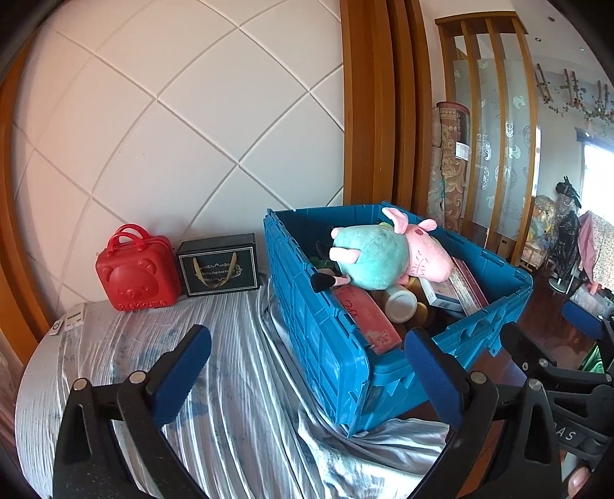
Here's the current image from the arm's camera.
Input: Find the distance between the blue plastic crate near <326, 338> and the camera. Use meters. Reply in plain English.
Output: The camera is separated from the blue plastic crate near <326, 338> by 0.243 meters.
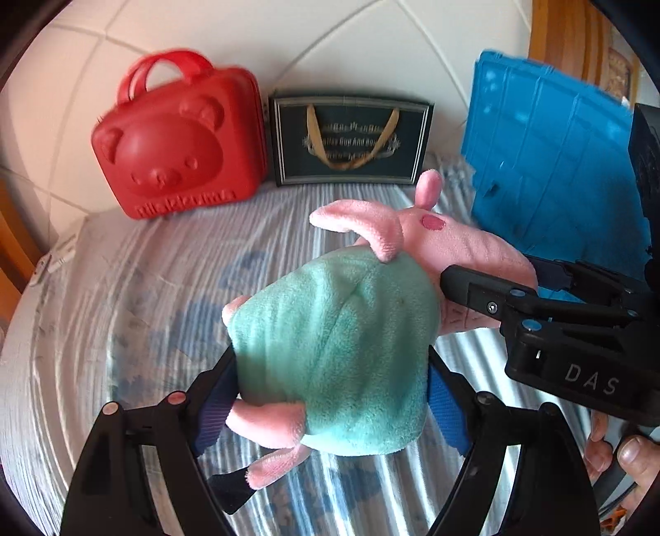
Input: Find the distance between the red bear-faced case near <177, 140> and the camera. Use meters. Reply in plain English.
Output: The camera is separated from the red bear-faced case near <177, 140> by 0.265 meters.
